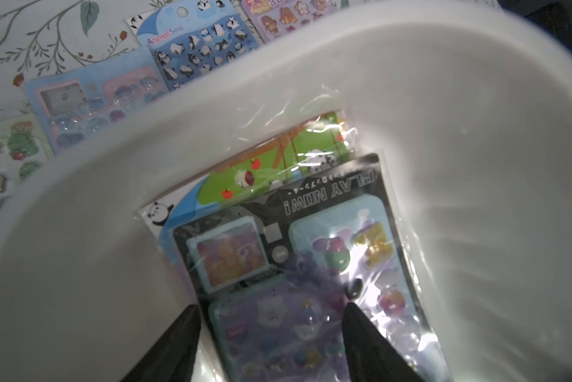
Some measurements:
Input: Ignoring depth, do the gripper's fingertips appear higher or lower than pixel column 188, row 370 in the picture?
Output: The gripper's fingertips are higher in the picture.
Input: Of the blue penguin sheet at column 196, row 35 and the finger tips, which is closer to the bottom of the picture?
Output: The finger tips are nearer the bottom of the picture than the blue penguin sheet at column 196, row 35.
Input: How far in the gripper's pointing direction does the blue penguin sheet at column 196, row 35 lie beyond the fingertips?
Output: That'd be 6.9 in.
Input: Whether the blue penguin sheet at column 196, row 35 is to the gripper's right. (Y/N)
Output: N
